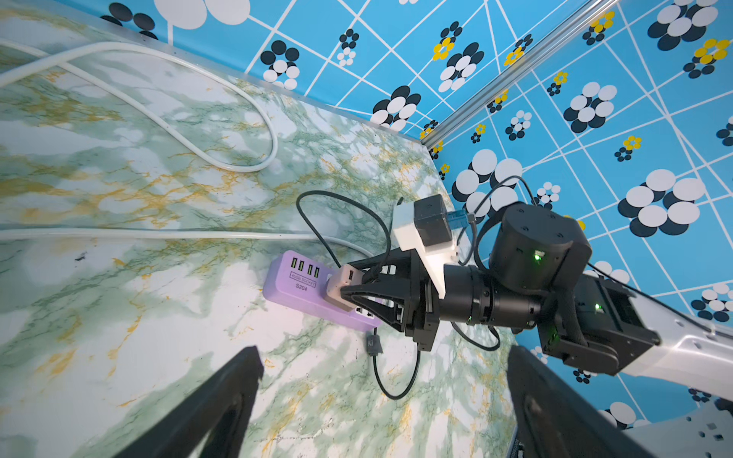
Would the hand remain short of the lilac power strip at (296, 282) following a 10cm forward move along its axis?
yes

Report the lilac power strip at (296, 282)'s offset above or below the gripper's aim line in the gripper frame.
down by 11.0cm

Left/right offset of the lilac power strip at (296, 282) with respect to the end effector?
left by 9.5cm

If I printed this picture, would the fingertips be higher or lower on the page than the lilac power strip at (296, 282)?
lower

